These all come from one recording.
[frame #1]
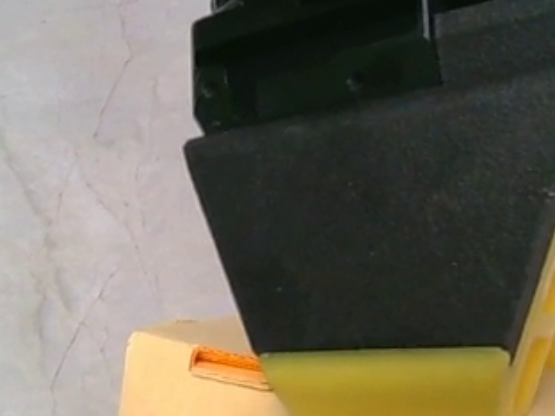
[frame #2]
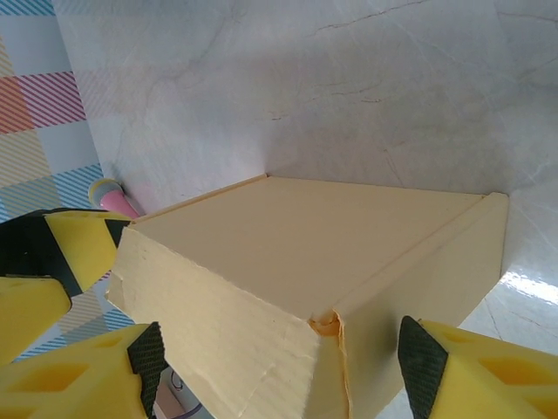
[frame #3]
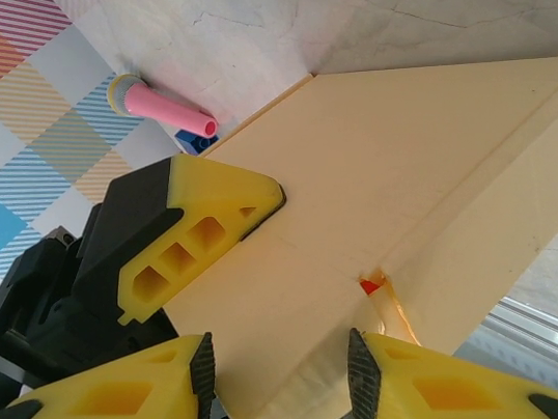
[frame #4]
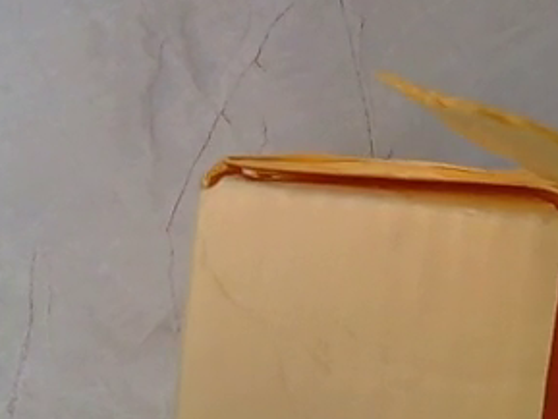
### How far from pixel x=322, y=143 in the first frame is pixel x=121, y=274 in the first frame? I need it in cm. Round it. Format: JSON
{"answer_cm": 24}

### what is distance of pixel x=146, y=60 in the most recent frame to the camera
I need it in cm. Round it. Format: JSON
{"answer_cm": 18}

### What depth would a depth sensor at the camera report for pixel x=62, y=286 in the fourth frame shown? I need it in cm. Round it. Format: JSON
{"answer_cm": 18}

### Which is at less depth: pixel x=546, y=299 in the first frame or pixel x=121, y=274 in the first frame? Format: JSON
{"answer": "pixel x=546, y=299 in the first frame"}

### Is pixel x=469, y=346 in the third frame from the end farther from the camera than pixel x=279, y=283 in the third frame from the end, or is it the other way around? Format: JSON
{"answer": "pixel x=279, y=283 in the third frame from the end"}

